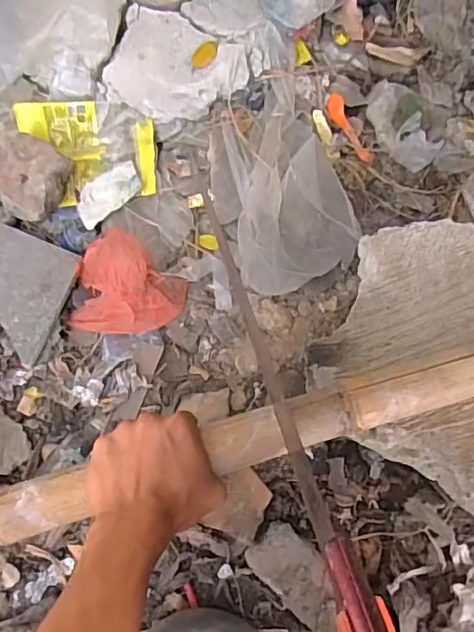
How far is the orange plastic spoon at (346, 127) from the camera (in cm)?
66.5
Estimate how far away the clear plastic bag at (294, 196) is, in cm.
62.9
